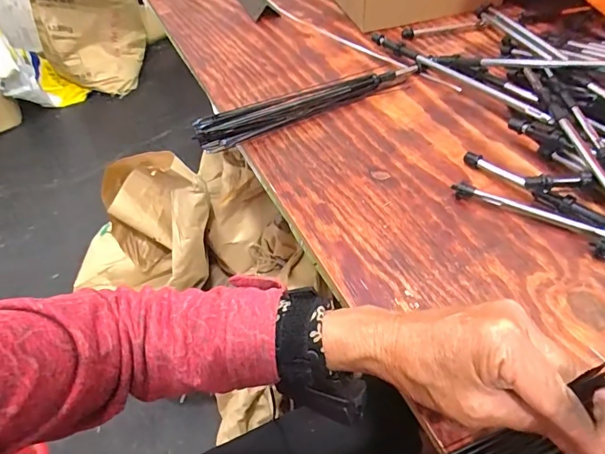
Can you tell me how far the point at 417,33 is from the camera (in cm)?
74.2

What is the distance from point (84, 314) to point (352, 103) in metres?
0.45

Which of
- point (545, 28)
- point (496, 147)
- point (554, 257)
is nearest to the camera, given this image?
point (554, 257)

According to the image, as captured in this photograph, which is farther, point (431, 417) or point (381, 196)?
point (381, 196)

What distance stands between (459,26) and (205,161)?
683 mm

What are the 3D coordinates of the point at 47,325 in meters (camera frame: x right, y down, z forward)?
(-0.159, 0.062, 0.272)

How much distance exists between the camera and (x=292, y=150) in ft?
1.81

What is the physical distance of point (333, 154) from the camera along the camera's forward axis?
1.770 ft

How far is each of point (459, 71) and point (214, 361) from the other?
545 millimetres

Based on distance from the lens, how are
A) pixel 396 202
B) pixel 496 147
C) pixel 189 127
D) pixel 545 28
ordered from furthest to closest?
pixel 189 127, pixel 545 28, pixel 496 147, pixel 396 202

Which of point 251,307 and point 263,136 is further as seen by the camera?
point 263,136

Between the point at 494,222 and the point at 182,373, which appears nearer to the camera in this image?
the point at 182,373

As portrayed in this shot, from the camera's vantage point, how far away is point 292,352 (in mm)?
299

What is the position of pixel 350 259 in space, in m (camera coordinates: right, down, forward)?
(0.047, 0.032, 0.431)

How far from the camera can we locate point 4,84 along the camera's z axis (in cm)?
210.5

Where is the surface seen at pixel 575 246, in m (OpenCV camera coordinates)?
(0.265, 0.019, 0.423)

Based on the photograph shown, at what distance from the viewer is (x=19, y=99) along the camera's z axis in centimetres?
219.3

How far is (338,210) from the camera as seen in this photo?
0.48 metres

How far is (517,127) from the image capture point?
20.30 inches

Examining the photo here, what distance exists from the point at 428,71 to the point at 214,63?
35.1 centimetres

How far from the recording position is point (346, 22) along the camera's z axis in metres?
0.82

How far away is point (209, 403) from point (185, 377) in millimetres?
880

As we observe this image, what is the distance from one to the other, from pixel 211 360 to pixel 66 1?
2644mm
